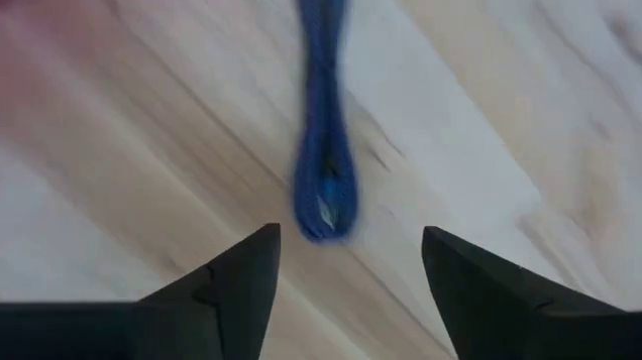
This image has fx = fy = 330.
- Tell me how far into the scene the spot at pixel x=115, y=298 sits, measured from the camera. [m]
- roughly 0.17 meters
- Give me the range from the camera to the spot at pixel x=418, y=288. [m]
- roughly 0.18 meters
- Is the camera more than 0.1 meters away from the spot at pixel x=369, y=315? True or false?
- true
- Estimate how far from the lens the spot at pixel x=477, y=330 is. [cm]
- roughly 8 centimeters
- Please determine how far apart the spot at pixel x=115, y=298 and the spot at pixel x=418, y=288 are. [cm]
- roughly 16 centimeters
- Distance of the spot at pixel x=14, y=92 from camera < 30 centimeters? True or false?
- true
